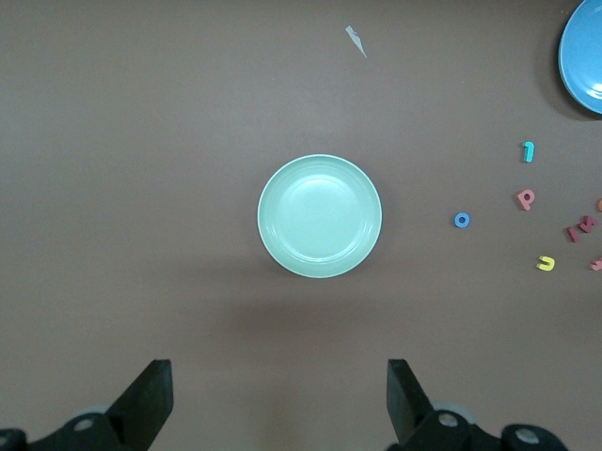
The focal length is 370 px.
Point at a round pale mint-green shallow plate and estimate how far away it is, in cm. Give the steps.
Pixel: (318, 210)
Edge pixels: (258, 216), (381, 216)
Apparent size = 381 - 258 = 123 px
Physical size ≈ 19.6 cm
Depth = focal length × physical size / apparent size = 370 × 19.6 / 123 = 59.0 cm
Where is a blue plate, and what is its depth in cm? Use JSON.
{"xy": [579, 52], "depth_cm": 57.3}
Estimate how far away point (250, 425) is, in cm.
65.4
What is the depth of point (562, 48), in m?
0.557
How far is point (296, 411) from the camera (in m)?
0.652
